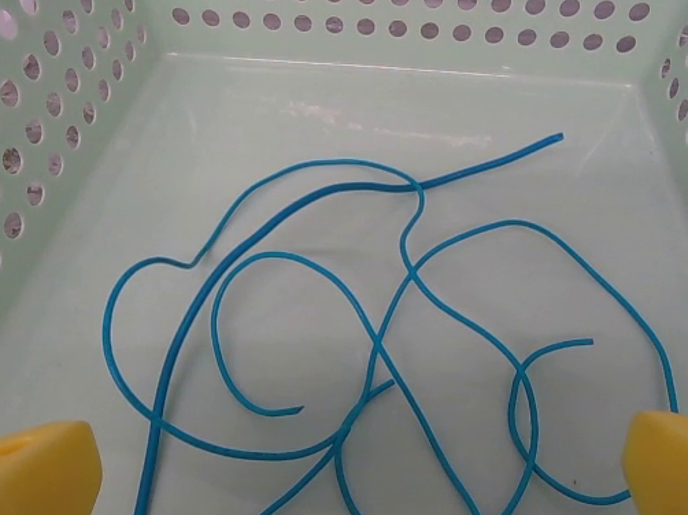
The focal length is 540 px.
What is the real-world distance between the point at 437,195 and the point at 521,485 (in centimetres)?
10.8

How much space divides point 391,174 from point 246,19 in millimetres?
108

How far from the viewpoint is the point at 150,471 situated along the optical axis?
14.8 cm

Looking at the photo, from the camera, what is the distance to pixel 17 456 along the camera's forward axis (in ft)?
0.26

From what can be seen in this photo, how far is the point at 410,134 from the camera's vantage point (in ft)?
0.75

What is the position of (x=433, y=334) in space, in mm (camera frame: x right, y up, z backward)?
(29, -25, -173)

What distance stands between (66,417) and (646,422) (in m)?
0.15

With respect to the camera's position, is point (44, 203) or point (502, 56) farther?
point (502, 56)

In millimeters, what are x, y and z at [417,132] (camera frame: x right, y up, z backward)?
(32, 54, -230)

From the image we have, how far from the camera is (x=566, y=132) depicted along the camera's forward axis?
22.8 cm

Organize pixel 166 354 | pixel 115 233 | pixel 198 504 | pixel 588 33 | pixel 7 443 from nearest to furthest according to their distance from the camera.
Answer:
pixel 7 443 → pixel 198 504 → pixel 166 354 → pixel 115 233 → pixel 588 33

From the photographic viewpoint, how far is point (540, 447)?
15.1 cm

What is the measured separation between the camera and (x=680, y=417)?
0.283 feet

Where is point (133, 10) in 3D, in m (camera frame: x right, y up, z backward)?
(-0.094, 0.110, -0.235)

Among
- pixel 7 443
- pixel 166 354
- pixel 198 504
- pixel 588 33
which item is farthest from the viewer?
pixel 588 33

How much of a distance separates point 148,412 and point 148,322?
0.108ft

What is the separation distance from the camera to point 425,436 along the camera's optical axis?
15.4 cm

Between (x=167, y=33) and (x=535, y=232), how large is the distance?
0.19 m

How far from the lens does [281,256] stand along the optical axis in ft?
0.60

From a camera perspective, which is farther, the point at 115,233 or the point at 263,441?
the point at 115,233

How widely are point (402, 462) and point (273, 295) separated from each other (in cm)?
6.8

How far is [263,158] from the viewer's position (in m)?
0.22

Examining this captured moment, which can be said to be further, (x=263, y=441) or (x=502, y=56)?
(x=502, y=56)
